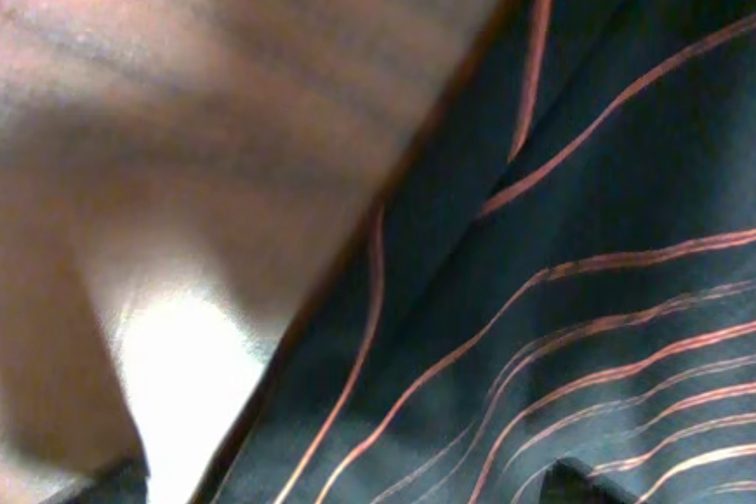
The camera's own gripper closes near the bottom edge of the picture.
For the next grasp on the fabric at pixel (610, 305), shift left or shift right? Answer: Right
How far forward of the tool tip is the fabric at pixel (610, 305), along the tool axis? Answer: Approx. 1.7 cm
